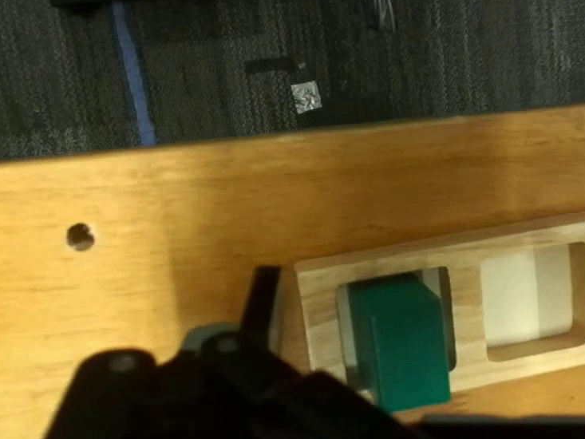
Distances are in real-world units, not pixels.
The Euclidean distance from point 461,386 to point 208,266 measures four inches.
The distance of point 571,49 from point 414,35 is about twelve inches.
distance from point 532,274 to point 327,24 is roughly thirty-five inches
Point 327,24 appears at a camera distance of forty inches.
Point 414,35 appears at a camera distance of forty-one inches.
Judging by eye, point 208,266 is eight inches from the camera.
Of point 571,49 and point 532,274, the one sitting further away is point 571,49.
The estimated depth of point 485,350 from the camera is eight inches.
